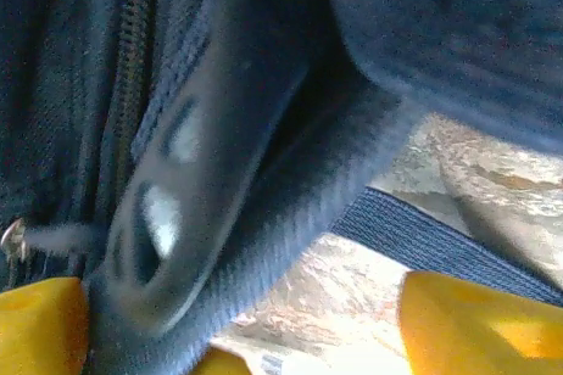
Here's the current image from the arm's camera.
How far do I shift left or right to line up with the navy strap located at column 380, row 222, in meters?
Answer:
0.047 meters right
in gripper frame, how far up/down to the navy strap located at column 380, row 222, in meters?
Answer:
0.028 meters down
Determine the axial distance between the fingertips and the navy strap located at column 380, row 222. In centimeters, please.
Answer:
6.0 centimeters
